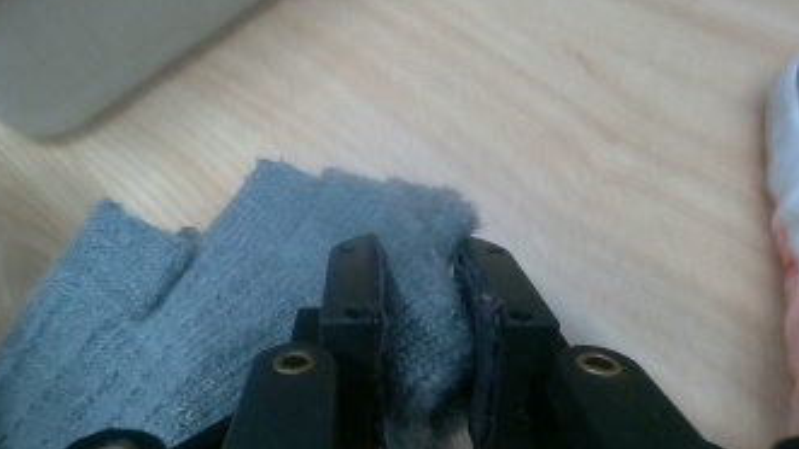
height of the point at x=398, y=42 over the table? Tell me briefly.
It's 0.0 cm up.
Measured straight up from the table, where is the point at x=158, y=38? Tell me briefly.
It's 2.0 cm up.
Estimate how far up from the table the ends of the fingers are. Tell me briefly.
I'd estimate 5.9 cm.
